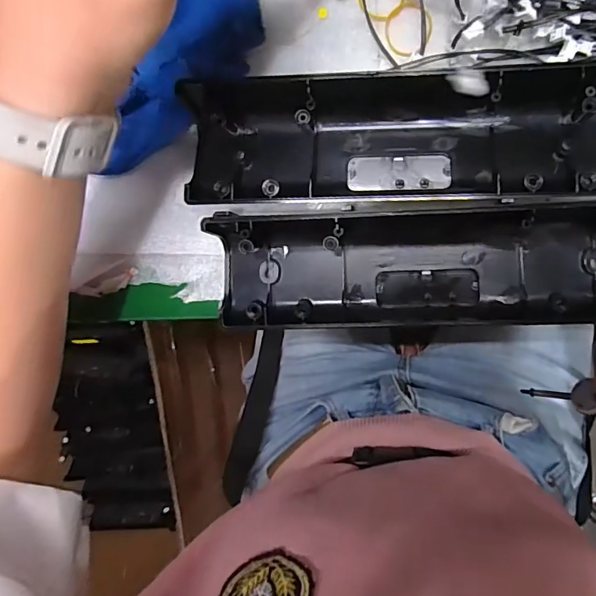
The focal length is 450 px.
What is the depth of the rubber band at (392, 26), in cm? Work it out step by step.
Edge pixels: (408, 1), (408, 57)
True size ~ 3.4 cm
Apparent size = 57 - 1 = 56 px
Distance = focal length * true size / apparent size = 450 * 3.4 / 56 = 27.3 cm
